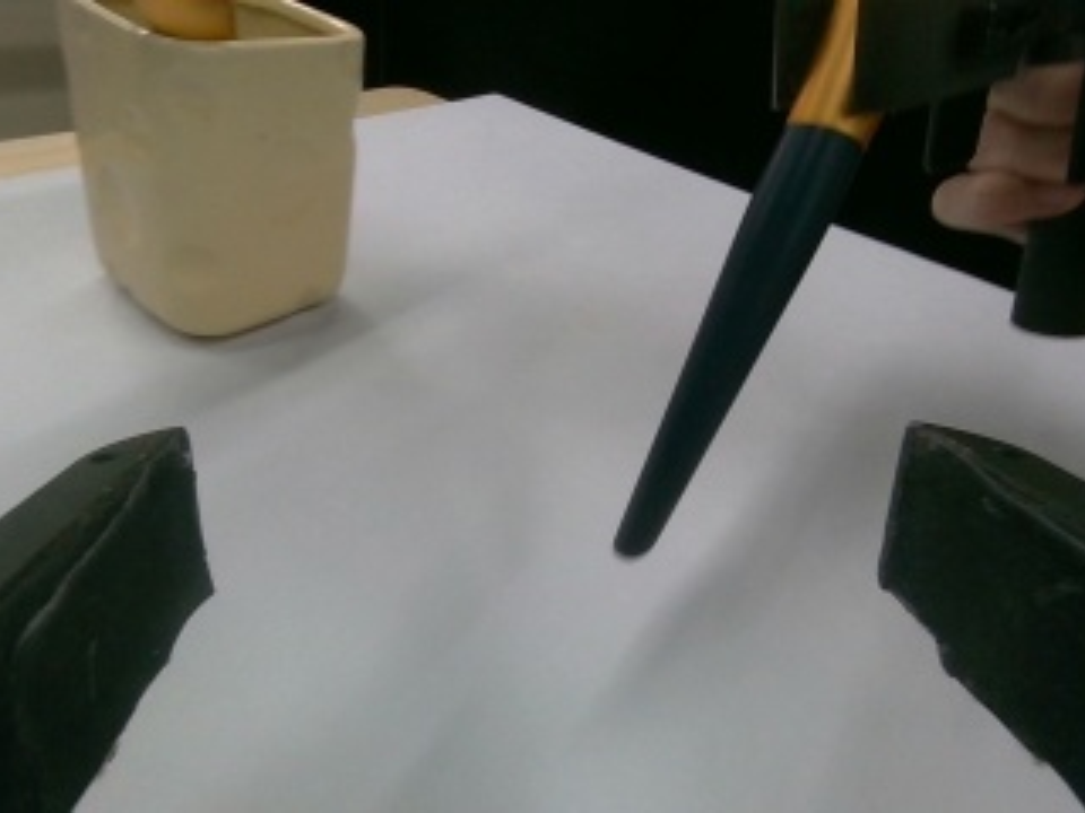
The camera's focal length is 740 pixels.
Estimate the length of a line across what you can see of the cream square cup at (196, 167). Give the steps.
Physical size ≈ 9.6 cm
Endpoints: (83, 167), (350, 167)
Size in the image = 350 − 83 = 267 px
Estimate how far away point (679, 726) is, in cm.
18.8
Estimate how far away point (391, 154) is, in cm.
47.5
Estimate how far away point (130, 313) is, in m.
0.289
